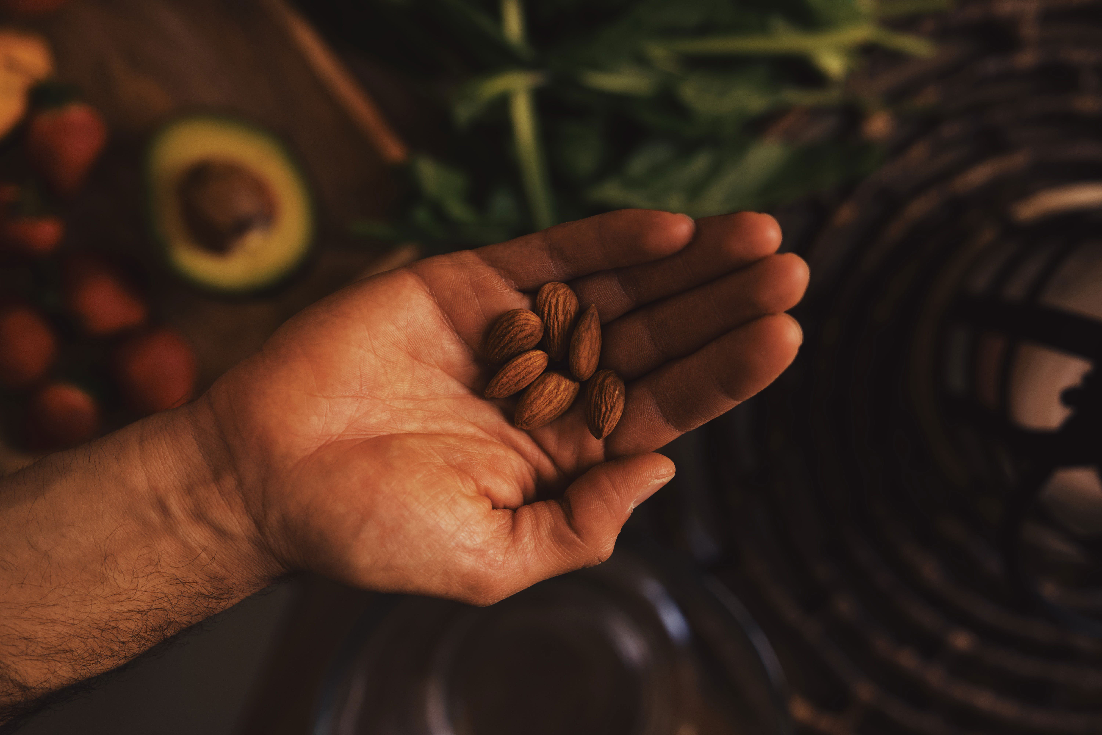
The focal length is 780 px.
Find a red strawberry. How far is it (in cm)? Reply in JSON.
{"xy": [65, 143], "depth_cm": 33.2}
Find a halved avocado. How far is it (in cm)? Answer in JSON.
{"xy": [227, 203], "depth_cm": 31.9}
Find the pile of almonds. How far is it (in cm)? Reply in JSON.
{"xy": [553, 363], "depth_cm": 27.2}
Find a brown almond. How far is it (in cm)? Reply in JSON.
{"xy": [556, 316], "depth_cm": 25.7}
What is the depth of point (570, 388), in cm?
25.4
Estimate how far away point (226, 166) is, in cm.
32.9
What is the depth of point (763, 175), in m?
0.341
